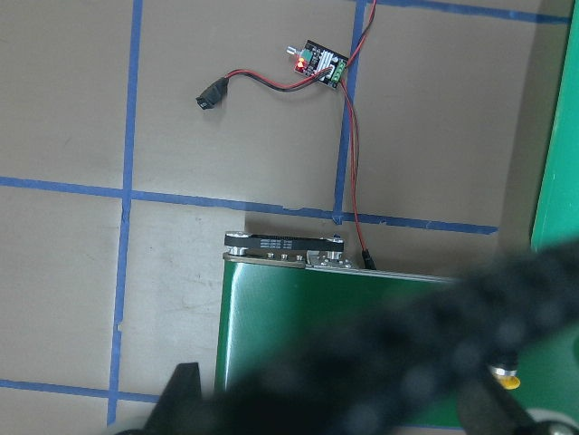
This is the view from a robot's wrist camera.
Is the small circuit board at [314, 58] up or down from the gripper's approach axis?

up

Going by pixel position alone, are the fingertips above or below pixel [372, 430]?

above

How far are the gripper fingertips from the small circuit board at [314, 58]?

14.6 inches

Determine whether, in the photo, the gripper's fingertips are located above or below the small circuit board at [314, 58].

below

